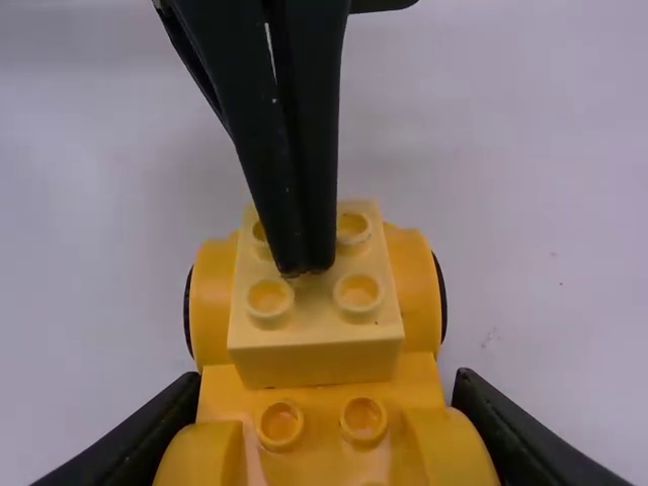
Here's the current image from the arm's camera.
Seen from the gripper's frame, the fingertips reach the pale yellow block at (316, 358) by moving 2 millimetres left, 18 millimetres up and 9 millimetres back.
